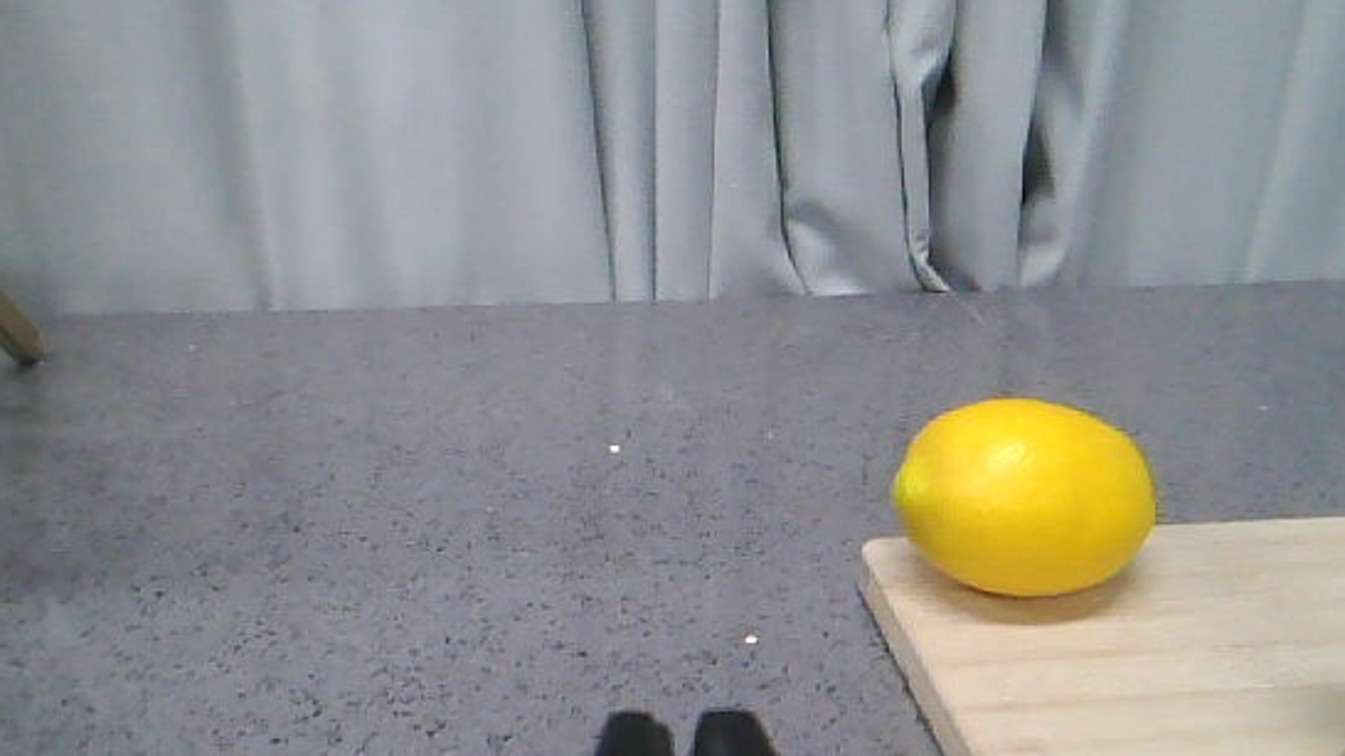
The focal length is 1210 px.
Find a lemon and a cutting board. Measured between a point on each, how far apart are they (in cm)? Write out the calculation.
Lemon: pixel (1023, 496), depth ≈ 36.4 cm
Cutting board: pixel (1139, 730), depth ≈ 34.2 cm
Difference across the image ≈ 7.0 cm
Depth difference = 36.4 - 34.2 = 2.2 cm
Straight-line distance = sqrt(difference across the image^2 + depth difference^2) = sqrt(7.0^2 + 2.2^2) = 7.3 cm
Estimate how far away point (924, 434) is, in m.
0.392
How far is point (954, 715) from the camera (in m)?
0.346
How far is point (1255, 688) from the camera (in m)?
0.363
